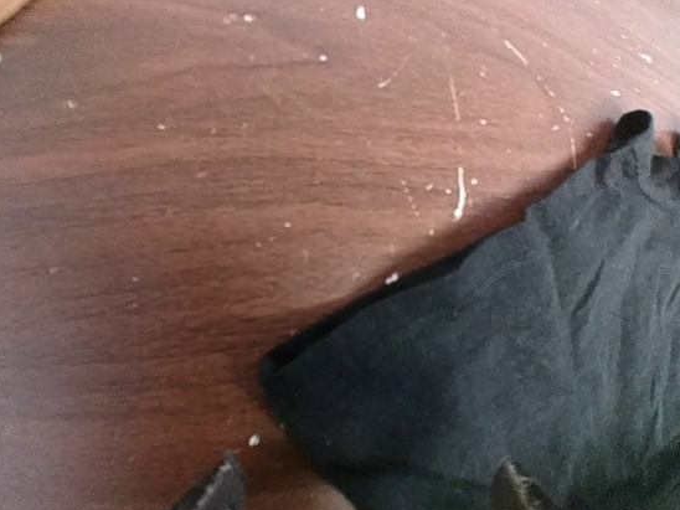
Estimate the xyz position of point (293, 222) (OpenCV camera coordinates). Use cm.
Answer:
(-1.2, -0.8, 10.6)

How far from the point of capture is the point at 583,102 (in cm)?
14.2

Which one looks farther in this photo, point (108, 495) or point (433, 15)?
point (433, 15)

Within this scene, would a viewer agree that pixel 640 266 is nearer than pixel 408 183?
No

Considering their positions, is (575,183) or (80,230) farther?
(575,183)

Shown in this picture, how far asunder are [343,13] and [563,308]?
0.124m

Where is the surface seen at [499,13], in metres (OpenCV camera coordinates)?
(0.058, -0.091, 0.130)

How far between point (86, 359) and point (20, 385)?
0.022m

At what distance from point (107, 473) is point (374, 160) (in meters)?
0.113

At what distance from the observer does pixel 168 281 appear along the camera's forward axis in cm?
9.6

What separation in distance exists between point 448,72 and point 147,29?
0.300 feet

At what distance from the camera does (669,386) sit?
158 mm

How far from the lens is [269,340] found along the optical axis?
10.4cm

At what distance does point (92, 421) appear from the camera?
3.49 inches

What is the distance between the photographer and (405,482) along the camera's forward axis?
113 millimetres

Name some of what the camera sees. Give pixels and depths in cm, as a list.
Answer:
- black cloth [551,356]: 13.2 cm

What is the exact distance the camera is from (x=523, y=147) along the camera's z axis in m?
0.130

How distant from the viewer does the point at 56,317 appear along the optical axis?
87mm
